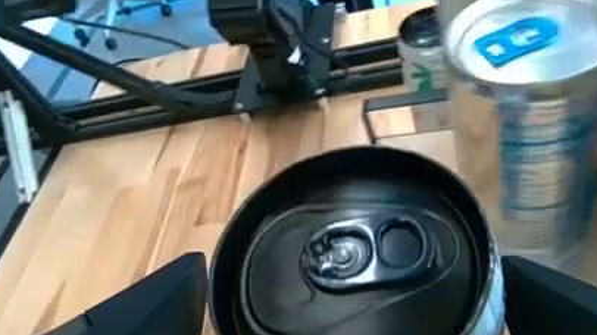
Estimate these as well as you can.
Prompt: Which way, and how far, should the hand shift sideways to be centered on the lid located at [355, 257]? (Unit: cm)
Response: 0.4 to the left

Prompt: Please tell me if, in the camera image, the end effector must shift up or down to be aimed at the lid located at [355, 257].
Response: up

